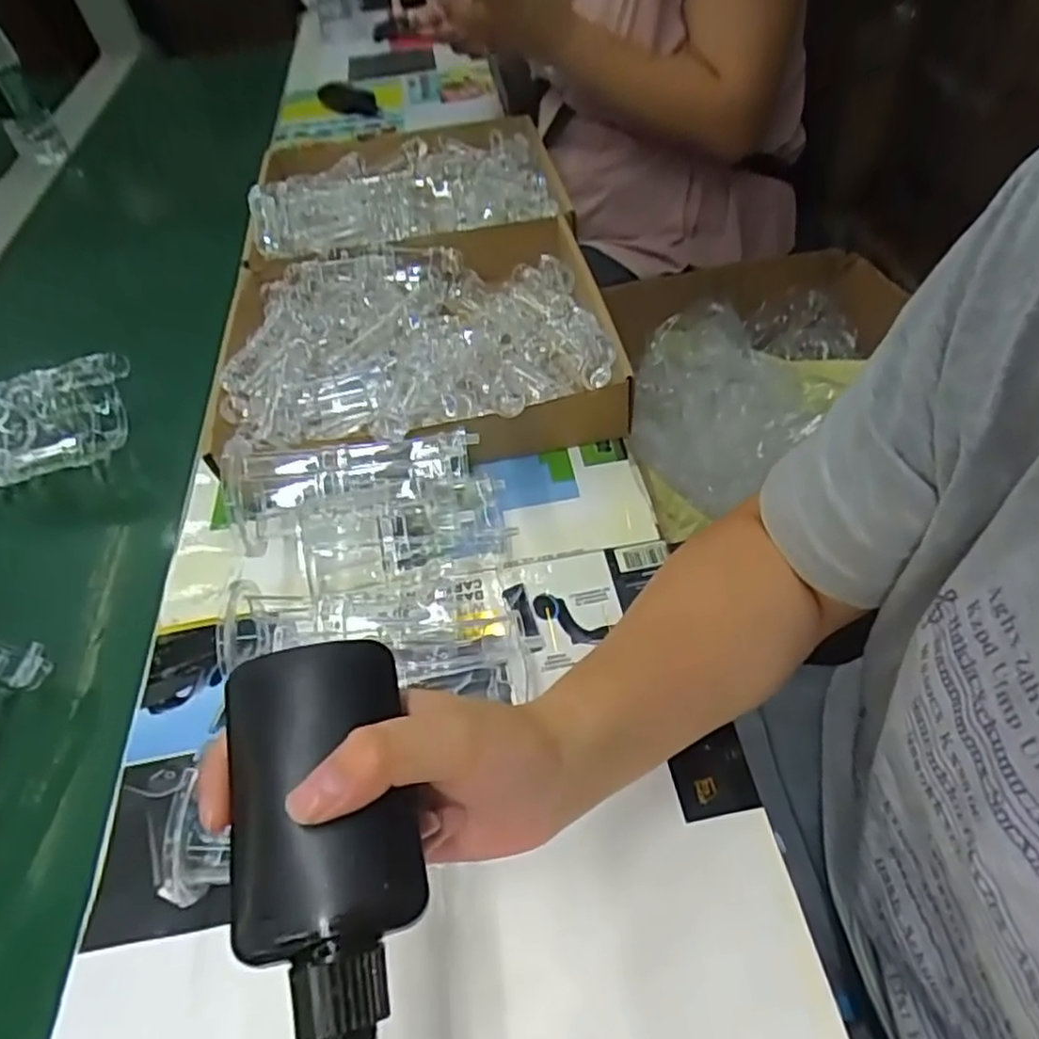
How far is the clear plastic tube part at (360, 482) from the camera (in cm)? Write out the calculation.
Opposite edges: (224, 494), (479, 486)
True size ~ 15.5 cm
Apparent size = sqrt((479 - 224)**2 + (494 - 486)**2) = 255 px
Focal length ~ 720 px
Depth = focal length * true size / apparent size = 720 * 15.5 / 255 = 43.8 cm
